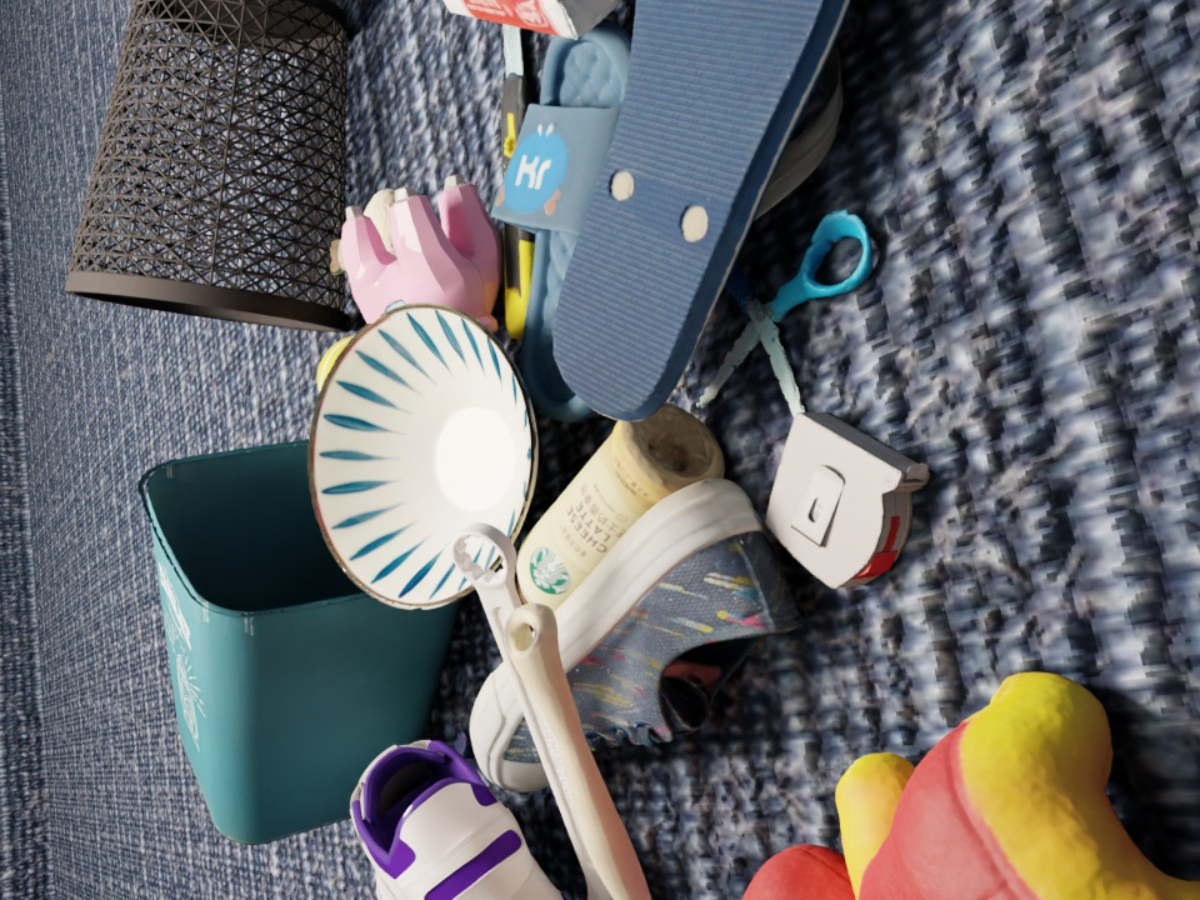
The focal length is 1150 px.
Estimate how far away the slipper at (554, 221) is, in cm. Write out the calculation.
Edge pixels: (599, 25), (558, 420)
True span across the view ≈ 21.0 cm
Apparent span = √((599 - 558)² + (420 - 25)²) = 397 px
Depth = focal length × true span / apparent span = 1150 × 21.0 / 397 = 60.8 cm
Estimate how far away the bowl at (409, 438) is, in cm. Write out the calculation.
Edge pixels: (423, 304), (423, 610)
True span across the view ≈ 18.3 cm
Apparent span = 610 - 304 = 306 px
Depth = focal length × true span / apparent span = 1150 × 18.3 / 306 = 68.8 cm
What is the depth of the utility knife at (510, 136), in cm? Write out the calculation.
Edge pixels: (518, 27), (518, 340)
True span across the view ≈ 18.8 cm
Apparent span = 340 - 27 = 313 px
Depth = focal length × true span / apparent span = 1150 × 18.8 / 313 = 69.1 cm
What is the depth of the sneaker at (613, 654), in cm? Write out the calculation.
Edge pixels: (756, 515), (491, 784)
True span across the view ≈ 18.5 cm
Apparent span = √((756 - 491)² + (784 - 515)²) = 378 px
Depth = focal length × true span / apparent span = 1150 × 18.5 / 378 = 56.3 cm
